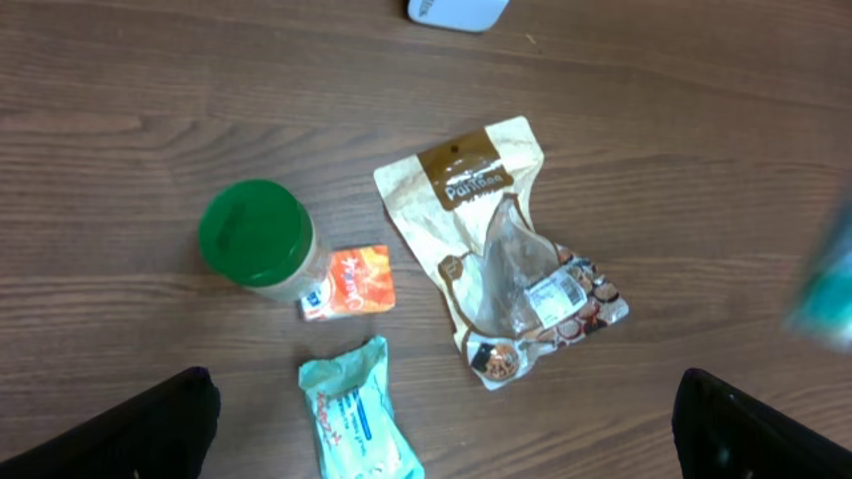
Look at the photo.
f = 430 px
Query: Which image direction, right or left, takes a centred tool away from the green-lidded jar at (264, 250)?
Result: Right.
Query: Does a band rising from the image's bottom edge touch the teal wrapper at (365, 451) before it touches the orange packet at (356, 292)?
Result: Yes.
Query: If I nudge the teal wrapper horizontally to decrease its separation from the gripper, does it move left or right?
Result: Right.
